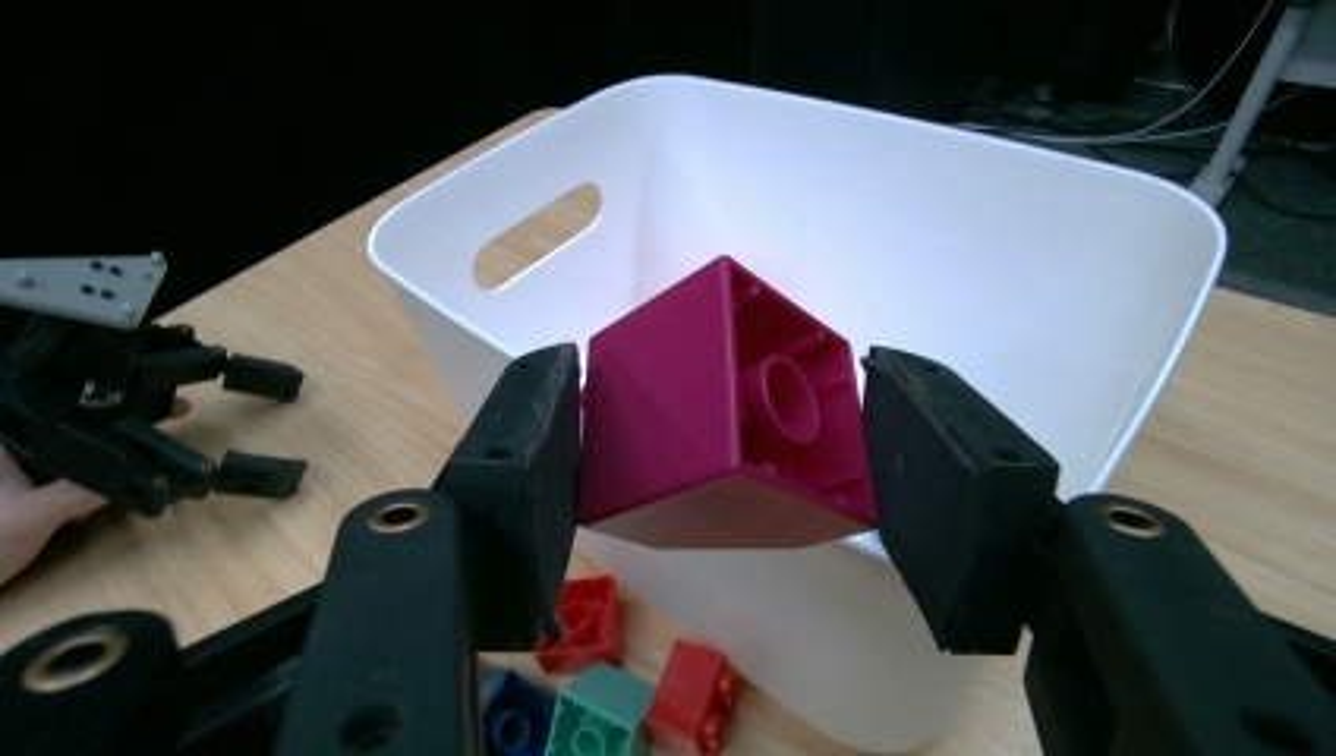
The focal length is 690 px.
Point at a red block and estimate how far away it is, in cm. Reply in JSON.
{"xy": [694, 704], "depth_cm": 23.6}
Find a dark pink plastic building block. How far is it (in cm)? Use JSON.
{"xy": [719, 458], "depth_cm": 8.3}
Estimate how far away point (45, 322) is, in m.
0.29
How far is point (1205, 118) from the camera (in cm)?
170.4
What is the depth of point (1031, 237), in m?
0.26
